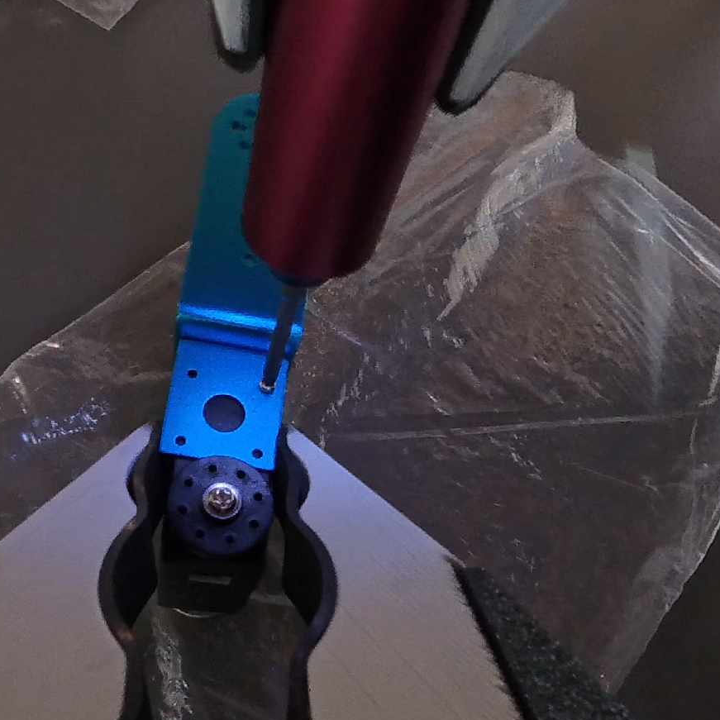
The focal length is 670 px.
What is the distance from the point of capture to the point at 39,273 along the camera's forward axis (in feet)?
0.63

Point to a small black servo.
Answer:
(216,531)

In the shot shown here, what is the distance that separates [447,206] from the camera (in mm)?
253

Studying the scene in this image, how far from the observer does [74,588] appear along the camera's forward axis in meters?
0.08

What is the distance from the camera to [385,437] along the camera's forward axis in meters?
0.19

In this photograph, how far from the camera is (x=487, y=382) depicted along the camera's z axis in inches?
8.46

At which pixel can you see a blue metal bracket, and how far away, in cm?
(221, 385), 13.1 cm

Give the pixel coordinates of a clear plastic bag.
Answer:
(552, 393)
